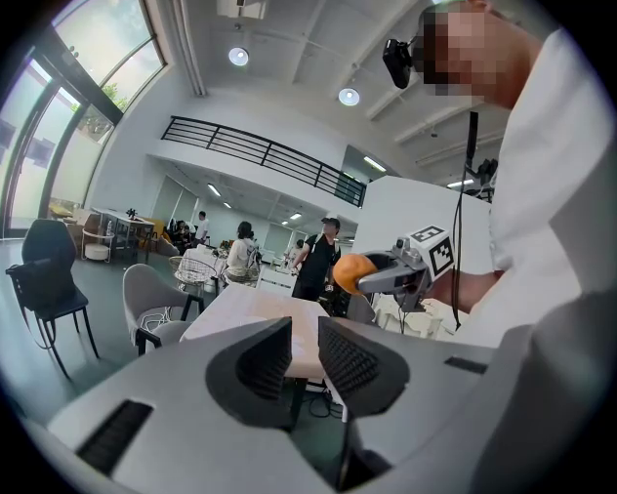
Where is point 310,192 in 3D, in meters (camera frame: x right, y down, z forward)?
(0.066, -1.447, 3.778)

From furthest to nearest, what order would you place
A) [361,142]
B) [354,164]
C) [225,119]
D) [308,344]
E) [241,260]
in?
[354,164], [361,142], [225,119], [241,260], [308,344]

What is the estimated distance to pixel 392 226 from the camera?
3002 mm

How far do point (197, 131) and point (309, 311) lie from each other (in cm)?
497.8

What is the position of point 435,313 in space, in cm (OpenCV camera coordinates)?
(182.0, 96.2, 161.3)

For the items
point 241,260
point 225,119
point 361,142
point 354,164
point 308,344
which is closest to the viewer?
point 308,344

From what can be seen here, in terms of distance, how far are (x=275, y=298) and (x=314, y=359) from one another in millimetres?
584

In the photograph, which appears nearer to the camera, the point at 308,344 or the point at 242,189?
the point at 308,344

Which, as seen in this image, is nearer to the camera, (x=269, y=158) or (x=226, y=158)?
(x=226, y=158)

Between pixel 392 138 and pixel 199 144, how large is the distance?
21.745ft

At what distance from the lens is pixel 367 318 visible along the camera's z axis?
1.637 metres

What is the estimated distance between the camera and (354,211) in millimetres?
4235

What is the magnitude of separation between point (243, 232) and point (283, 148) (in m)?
2.954

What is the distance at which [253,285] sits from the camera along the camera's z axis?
1.794 metres

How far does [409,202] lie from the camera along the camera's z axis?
2.720 m

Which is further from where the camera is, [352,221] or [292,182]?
[352,221]

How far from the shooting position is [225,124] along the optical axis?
2.966m

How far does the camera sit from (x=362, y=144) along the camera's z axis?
13.954 ft

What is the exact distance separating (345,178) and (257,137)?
2.799 meters

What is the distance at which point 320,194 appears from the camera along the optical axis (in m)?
3.868

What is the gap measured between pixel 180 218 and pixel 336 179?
660.3 cm

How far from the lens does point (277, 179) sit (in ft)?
11.369

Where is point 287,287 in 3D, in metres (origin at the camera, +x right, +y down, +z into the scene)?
(-0.209, 0.405, 1.430)
